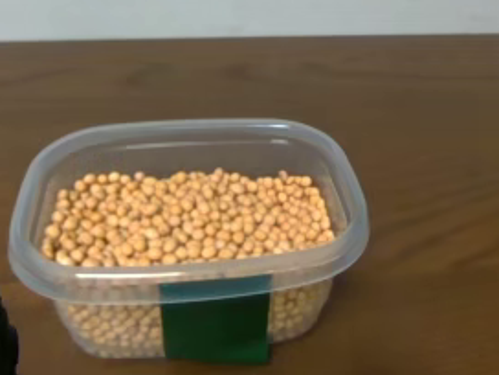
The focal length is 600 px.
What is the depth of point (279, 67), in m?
0.564
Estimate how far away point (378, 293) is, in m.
0.325
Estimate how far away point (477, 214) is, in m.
0.388
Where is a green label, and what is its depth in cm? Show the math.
Location: (215, 329)
Edges: (162, 319), (266, 319)
Size in the image = 266 − 162 = 104 px
True size ≈ 4.5 cm
Distance = focal length × true size / size in the image = 600 × 4.5 / 104 = 26.0 cm
